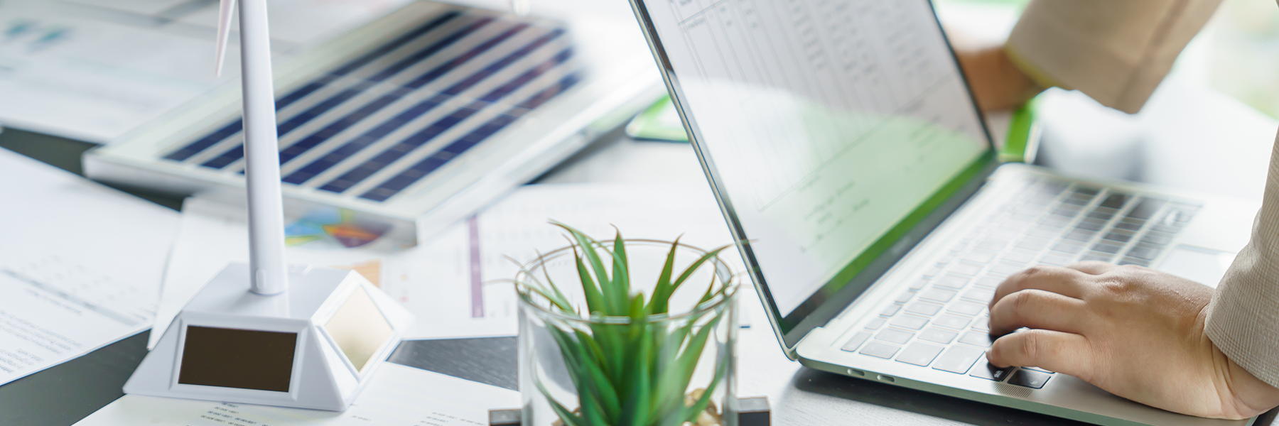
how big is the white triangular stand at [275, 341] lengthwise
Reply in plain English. 13.7 centimetres or so.
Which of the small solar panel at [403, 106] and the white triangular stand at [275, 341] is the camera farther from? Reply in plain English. I'd go with the small solar panel.
